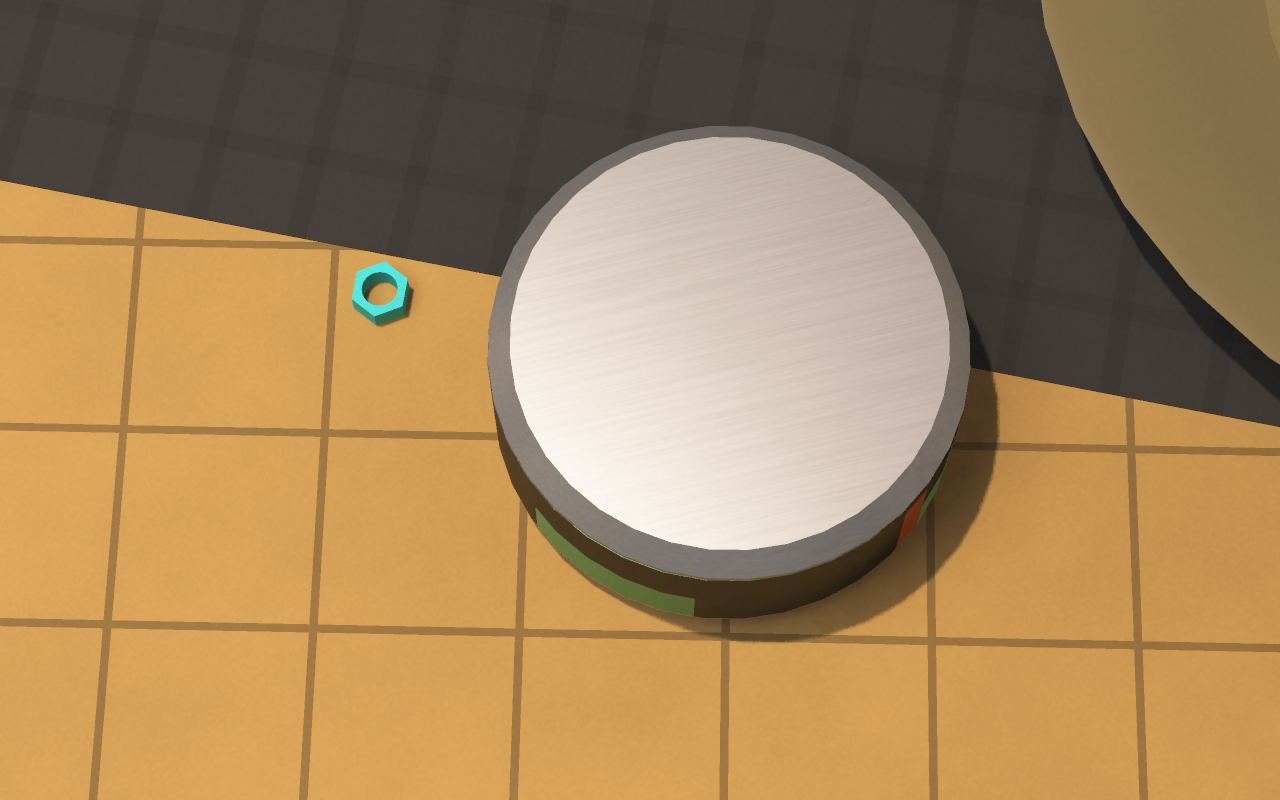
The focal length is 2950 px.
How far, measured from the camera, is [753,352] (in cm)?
51.4

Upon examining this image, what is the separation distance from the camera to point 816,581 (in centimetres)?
51.7

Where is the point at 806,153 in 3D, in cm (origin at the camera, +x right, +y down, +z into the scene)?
(3.0, -4.4, 52.7)

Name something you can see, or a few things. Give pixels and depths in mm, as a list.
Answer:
- nut (372, 278): 553 mm

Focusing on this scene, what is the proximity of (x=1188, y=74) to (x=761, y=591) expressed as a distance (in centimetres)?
13.3

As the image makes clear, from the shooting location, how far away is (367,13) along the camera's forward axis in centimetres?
57.4

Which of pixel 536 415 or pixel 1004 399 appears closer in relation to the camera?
pixel 536 415

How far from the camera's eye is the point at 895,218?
522mm

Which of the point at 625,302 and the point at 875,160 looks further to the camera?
the point at 875,160

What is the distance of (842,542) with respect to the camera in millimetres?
506

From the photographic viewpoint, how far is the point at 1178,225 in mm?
537

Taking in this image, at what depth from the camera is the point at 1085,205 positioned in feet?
1.84

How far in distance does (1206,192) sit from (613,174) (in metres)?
0.11

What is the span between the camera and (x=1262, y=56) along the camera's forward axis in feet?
1.86

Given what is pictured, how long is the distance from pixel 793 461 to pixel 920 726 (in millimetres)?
57

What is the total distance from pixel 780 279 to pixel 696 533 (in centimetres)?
4.9

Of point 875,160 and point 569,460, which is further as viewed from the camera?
point 875,160

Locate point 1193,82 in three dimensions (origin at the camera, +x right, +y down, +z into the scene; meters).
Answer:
(0.105, -0.060, 0.557)
